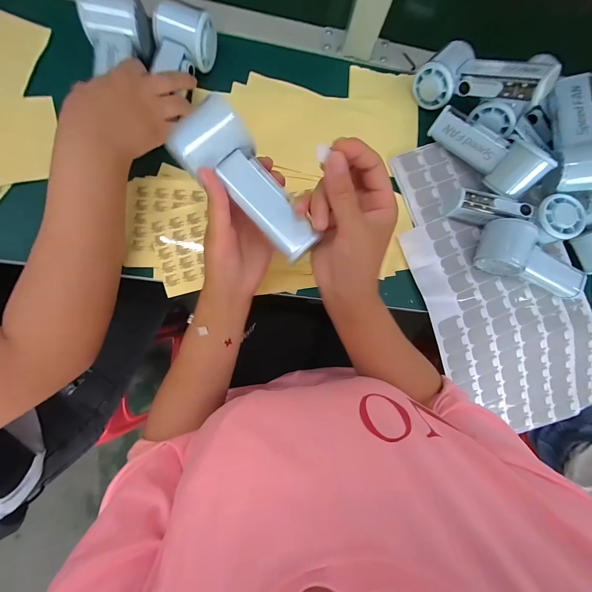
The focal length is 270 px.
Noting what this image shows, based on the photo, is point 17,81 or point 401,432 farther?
point 17,81

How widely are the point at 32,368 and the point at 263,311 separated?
0.27 metres

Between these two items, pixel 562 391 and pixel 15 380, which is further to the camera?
pixel 562 391

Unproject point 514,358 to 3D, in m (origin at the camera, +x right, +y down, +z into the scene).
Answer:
(0.317, 0.091, 0.395)

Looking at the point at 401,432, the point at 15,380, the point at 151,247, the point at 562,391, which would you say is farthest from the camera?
the point at 562,391

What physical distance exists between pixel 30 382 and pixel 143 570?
0.20 m

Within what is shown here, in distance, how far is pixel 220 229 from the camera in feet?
0.78

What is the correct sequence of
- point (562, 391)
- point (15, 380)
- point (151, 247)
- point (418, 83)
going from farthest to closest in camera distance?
point (562, 391)
point (418, 83)
point (151, 247)
point (15, 380)

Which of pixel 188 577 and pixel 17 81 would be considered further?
pixel 17 81

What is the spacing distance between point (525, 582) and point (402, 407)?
0.365 ft

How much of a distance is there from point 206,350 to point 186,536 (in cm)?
14.5

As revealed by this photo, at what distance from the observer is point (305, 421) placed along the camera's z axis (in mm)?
239

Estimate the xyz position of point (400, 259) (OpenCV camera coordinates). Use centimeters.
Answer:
(14.4, -5.0, 37.4)

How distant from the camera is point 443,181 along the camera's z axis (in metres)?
0.39

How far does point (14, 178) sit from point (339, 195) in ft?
1.42

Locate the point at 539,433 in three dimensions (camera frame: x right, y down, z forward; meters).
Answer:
(0.560, 0.315, 0.623)

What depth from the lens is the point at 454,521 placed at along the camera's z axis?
0.552ft

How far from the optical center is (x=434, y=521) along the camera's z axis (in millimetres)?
171

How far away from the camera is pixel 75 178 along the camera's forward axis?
0.826ft

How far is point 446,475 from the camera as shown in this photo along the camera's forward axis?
0.617 feet

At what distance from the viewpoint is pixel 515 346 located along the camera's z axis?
389 mm

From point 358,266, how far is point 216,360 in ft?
0.58

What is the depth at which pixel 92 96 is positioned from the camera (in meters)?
0.26
